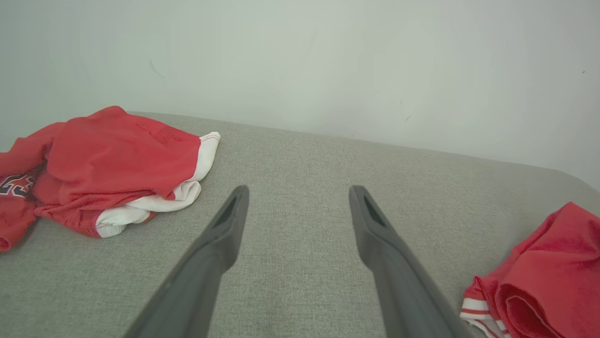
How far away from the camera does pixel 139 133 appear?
283mm

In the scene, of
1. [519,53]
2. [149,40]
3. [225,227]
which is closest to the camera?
[225,227]

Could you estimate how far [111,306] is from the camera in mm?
174

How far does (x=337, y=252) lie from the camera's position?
0.780 feet

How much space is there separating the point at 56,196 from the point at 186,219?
113mm

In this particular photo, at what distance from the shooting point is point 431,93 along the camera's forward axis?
1.838 feet

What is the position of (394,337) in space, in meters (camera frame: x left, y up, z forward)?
(-0.023, -0.042, 0.062)

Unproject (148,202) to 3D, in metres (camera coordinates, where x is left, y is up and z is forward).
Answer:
(0.137, -0.030, 0.221)

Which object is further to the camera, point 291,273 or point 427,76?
point 427,76

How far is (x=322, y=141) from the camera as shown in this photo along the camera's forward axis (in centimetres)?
41.8

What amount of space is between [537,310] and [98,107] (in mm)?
755

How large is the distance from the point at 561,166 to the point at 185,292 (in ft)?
3.369

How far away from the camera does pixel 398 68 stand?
521mm

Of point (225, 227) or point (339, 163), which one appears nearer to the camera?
point (225, 227)

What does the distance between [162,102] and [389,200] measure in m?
0.503

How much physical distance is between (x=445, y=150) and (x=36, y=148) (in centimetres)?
76.1

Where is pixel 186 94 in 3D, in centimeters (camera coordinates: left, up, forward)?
(24.3, 15.9, 52.8)

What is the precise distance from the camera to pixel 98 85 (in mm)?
505

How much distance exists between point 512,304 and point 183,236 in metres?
0.279

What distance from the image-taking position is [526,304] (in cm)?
18.6

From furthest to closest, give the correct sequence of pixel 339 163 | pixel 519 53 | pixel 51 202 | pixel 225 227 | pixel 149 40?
1. pixel 519 53
2. pixel 149 40
3. pixel 339 163
4. pixel 51 202
5. pixel 225 227

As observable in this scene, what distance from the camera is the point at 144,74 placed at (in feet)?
1.635

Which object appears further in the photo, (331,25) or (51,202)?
(331,25)
